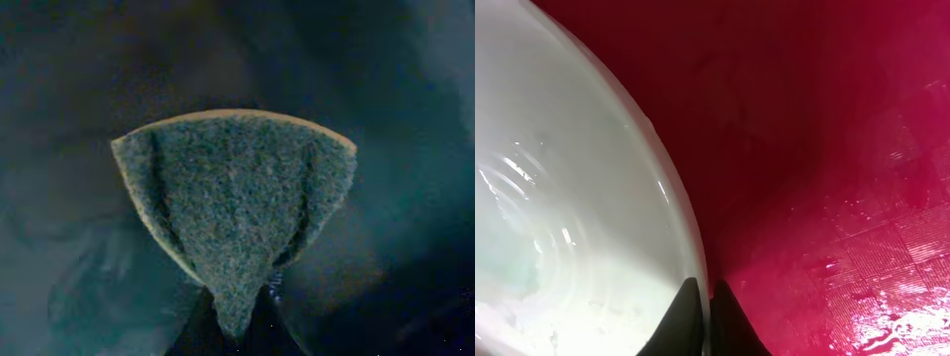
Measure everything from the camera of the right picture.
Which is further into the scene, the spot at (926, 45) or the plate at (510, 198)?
plate at (510, 198)

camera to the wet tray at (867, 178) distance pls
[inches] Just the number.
3.0

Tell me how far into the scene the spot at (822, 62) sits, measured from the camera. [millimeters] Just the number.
72

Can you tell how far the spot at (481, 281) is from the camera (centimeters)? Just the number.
13.1

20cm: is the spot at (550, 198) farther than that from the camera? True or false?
false

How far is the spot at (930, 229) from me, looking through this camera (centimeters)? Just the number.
7.7

